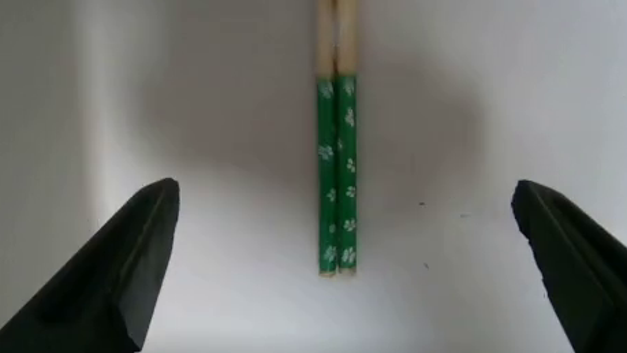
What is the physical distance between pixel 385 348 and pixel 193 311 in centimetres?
7.8

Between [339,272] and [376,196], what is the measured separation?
33 millimetres

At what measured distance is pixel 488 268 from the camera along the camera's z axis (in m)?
0.166

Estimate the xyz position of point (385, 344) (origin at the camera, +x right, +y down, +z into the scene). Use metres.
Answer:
(0.029, 0.067, 0.174)

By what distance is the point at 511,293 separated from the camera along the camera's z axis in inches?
6.57

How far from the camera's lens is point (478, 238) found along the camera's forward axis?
164 mm

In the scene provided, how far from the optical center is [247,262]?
0.557 feet

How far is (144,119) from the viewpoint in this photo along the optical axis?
0.159 metres

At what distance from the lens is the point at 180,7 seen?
15.2 cm

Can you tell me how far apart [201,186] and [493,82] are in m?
0.109

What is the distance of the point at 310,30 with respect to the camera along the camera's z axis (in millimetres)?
152

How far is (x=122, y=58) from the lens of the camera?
0.154 m

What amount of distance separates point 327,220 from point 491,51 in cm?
8.1

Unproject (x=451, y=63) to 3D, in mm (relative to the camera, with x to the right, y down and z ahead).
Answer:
(47, -38, 152)

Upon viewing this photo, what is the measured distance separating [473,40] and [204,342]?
152mm

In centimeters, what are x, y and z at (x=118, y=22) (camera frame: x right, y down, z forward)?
(-6.5, -5.1, 15.1)

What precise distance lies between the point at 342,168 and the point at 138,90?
76mm

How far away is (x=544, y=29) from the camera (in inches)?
5.84
